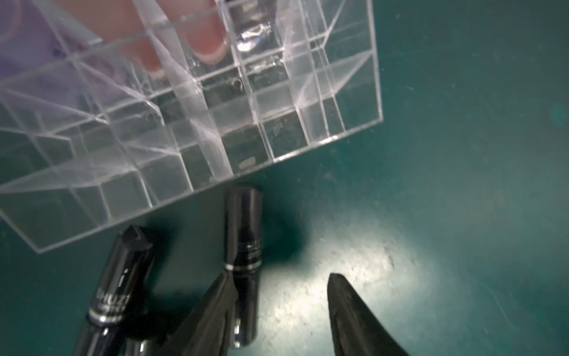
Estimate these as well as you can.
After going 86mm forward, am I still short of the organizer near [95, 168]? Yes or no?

no

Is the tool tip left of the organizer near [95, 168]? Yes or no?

no

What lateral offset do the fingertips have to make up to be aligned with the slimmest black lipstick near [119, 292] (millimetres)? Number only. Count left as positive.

78

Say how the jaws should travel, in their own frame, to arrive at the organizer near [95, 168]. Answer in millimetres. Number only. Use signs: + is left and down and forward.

101, -41, 35

